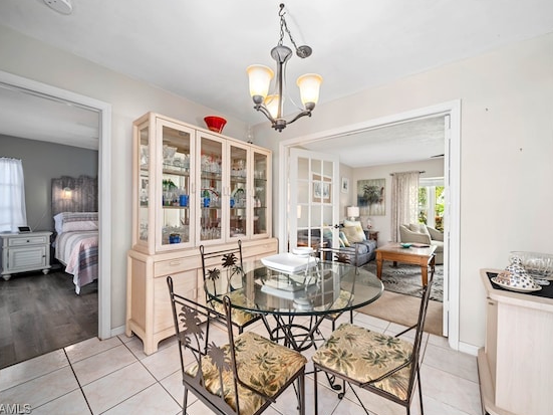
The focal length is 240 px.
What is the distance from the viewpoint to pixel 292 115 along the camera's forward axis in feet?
10.5

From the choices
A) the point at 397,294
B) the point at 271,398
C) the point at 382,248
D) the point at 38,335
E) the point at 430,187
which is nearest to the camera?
the point at 271,398

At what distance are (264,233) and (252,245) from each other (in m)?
0.37

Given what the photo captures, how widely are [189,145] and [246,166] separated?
0.80 meters

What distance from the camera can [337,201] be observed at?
3.82 metres

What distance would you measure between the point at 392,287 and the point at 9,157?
652 centimetres

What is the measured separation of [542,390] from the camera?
3.78 feet

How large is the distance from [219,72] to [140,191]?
4.46ft

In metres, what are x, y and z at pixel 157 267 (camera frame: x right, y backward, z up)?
(-1.01, -2.04, -0.51)

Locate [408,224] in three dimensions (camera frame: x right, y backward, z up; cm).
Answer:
(338, -593, -43)

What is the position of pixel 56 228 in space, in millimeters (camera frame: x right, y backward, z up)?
(-4016, -4471, -386)

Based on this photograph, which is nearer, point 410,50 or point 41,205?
point 410,50

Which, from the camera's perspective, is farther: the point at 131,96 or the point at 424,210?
the point at 424,210

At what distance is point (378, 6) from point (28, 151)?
18.4 feet

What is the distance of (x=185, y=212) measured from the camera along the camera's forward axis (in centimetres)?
242

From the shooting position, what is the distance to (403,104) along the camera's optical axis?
2274mm

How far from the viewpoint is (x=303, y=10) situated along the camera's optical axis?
1.51 m

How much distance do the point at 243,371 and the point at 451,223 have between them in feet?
6.73

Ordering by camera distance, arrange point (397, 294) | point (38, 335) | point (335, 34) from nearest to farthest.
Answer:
1. point (335, 34)
2. point (38, 335)
3. point (397, 294)

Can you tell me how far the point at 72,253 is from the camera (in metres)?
3.38

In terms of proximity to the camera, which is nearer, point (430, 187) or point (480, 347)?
point (480, 347)

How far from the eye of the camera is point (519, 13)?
59.3 inches

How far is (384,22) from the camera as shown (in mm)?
1608
